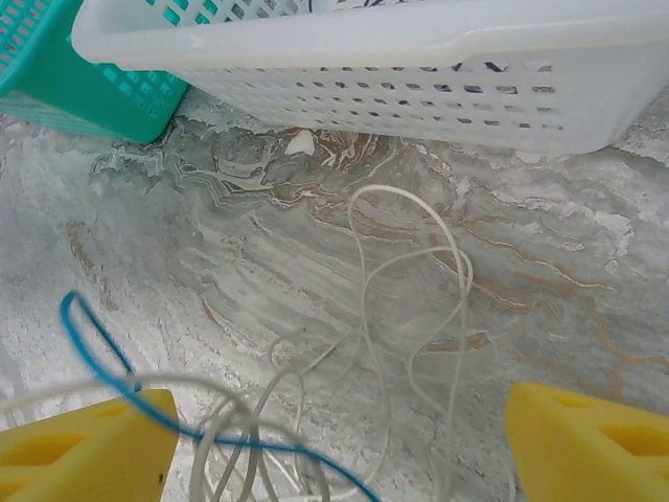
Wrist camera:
- Shift needed to aim at the white basket located at 627,73, excluding any forward motion in inches? Roughly is fine.
- 3 inches to the right and 3 inches up should do it.
- Determine if the end effector, advanced 0.8 inches along its pointing direction, would still be short of the white basket located at 627,73. Return a boolean.
- True
